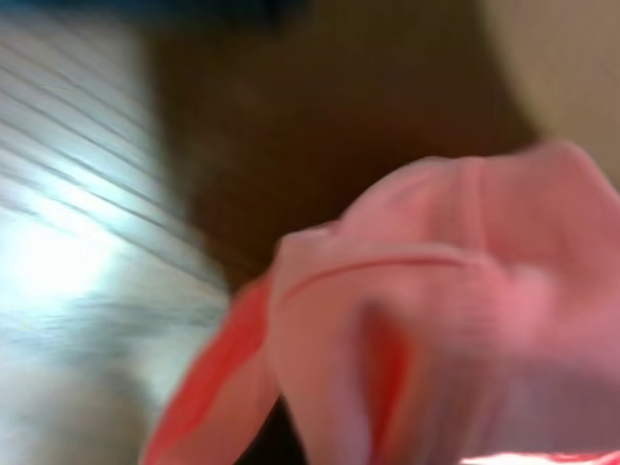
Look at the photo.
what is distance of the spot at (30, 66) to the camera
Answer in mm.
122 millimeters.
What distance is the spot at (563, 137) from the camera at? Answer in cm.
18.3 centimeters.
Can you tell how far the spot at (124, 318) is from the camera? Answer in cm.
15.7 centimeters.
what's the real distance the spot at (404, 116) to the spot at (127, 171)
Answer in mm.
101 millimeters.
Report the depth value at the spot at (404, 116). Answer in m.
0.159 meters.
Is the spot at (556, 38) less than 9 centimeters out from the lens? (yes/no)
No.
